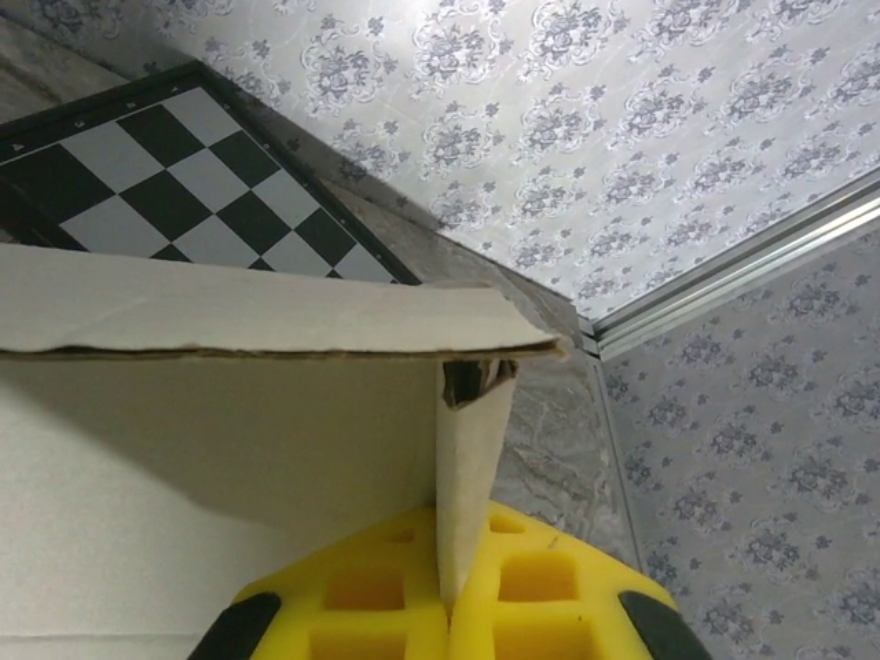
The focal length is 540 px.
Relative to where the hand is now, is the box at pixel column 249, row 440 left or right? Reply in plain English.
Left.
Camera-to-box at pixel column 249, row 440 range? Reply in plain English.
Estimated at 10.6 centimeters.
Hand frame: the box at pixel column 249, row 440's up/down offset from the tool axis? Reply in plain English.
Around 0.7 centimeters up, I think.
